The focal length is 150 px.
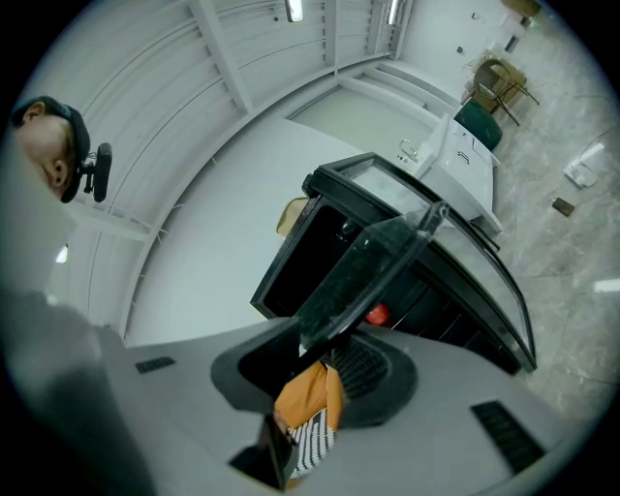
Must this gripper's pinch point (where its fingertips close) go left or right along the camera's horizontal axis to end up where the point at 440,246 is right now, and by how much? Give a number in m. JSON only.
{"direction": "right", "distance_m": 0.212}

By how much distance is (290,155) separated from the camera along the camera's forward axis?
132.5 cm

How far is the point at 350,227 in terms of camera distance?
1.049 feet

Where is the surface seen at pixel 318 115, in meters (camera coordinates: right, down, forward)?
(0.051, -1.846, 1.640)

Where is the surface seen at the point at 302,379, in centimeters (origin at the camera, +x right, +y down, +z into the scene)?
(-7.9, 88.6, 78.0)

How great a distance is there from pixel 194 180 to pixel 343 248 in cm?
202.5

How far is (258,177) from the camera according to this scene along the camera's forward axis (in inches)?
50.87

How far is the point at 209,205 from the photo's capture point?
128.6 centimetres

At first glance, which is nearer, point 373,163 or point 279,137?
point 373,163

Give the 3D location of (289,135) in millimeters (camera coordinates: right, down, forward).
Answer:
(-287, -1269, 1403)

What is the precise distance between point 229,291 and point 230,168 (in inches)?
50.68

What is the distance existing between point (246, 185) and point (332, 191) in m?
1.346

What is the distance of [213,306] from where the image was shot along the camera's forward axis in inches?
42.41

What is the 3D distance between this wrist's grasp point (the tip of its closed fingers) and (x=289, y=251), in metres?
0.234

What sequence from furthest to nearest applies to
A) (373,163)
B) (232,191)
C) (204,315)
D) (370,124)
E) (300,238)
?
(370,124) > (232,191) > (204,315) > (373,163) > (300,238)

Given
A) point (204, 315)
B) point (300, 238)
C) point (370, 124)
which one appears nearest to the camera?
point (300, 238)

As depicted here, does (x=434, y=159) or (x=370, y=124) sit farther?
(x=370, y=124)

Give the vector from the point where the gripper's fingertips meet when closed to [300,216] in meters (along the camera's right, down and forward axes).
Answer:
(-0.023, -0.120, 0.208)

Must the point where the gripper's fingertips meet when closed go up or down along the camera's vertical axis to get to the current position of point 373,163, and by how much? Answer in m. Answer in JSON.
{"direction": "up", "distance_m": 0.345}

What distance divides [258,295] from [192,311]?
1325mm

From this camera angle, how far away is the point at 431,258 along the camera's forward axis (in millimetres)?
208

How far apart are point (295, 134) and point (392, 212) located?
68.45 inches

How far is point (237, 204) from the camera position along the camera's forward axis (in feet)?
4.091

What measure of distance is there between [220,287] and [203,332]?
1.615 ft

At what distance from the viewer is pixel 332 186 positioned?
241mm

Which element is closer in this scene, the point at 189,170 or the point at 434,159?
the point at 434,159

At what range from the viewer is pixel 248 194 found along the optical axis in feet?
4.131
